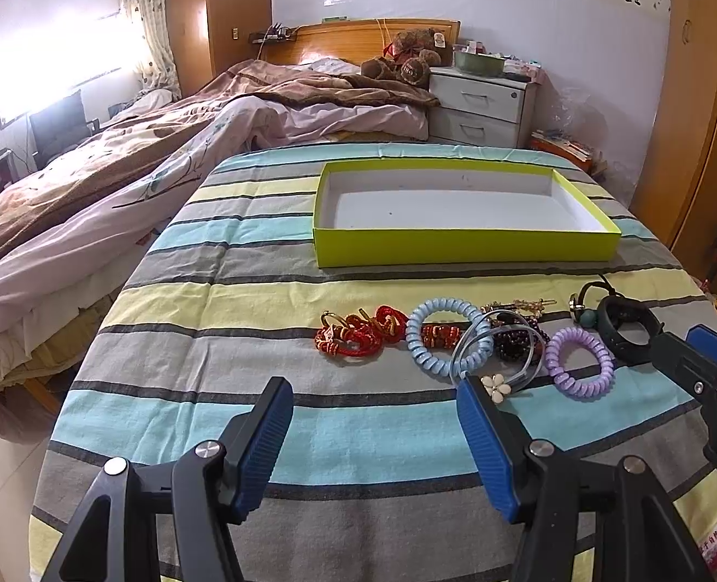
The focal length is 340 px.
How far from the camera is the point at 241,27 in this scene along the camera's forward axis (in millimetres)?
1726

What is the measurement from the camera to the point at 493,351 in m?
0.188

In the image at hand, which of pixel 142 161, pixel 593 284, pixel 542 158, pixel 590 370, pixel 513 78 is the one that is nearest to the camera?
pixel 590 370

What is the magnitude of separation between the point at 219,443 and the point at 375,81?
57.55 inches

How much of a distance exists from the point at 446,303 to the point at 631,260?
0.234 m

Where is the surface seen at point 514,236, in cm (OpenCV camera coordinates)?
(12.1, -4.3, 23.9)

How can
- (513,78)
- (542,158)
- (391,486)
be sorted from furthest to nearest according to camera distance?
1. (513,78)
2. (542,158)
3. (391,486)

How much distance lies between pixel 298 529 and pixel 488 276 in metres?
0.217

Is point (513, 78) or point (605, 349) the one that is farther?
point (513, 78)

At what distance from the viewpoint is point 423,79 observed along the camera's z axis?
1.150 m

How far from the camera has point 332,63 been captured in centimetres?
159.5

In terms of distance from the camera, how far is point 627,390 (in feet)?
0.518

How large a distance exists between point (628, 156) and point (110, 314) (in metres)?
1.901

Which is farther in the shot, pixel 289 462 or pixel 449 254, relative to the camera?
pixel 449 254

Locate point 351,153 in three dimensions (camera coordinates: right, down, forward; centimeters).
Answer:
(-1.2, -19.8, 45.4)

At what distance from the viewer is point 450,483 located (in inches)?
5.31

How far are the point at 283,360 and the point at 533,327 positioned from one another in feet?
0.510

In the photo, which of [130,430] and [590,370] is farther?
[590,370]

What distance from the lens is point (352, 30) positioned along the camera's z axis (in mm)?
1547

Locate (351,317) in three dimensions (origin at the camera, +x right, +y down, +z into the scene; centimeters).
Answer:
(-0.4, 1.6, 20.2)

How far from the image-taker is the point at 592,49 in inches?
37.90

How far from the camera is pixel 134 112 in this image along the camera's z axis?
180.7 centimetres

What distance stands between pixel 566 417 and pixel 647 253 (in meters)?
0.262
